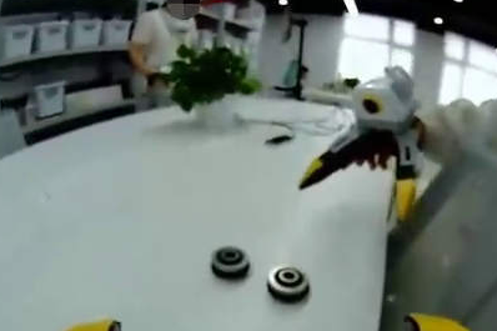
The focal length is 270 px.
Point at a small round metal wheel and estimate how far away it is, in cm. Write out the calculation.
Location: (290, 286)
Edge pixels: (267, 284), (309, 284)
Apparent span = 309 − 267 = 42 px
Actual span ≈ 4.2 cm
Distance from the camera = focal length × actual span ÷ apparent span = 270 × 4.2 ÷ 42 = 27.0 cm
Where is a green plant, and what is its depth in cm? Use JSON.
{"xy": [209, 74], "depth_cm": 79.2}
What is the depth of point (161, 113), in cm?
119.7
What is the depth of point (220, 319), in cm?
23.4
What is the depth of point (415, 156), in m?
0.294
